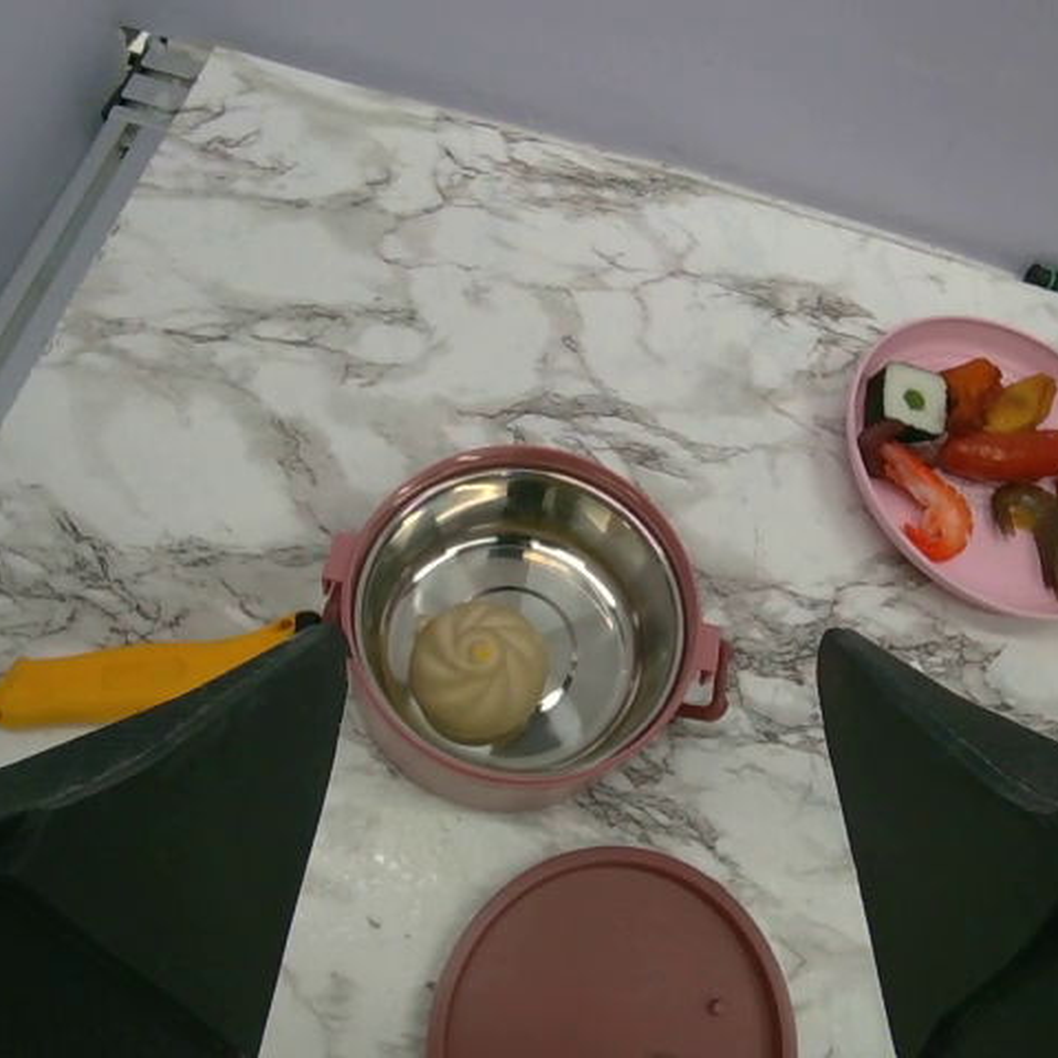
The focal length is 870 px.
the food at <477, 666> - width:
0.056 m
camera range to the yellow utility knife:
0.343 m
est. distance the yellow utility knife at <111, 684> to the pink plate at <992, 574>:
0.438 m
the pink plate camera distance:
0.483 m
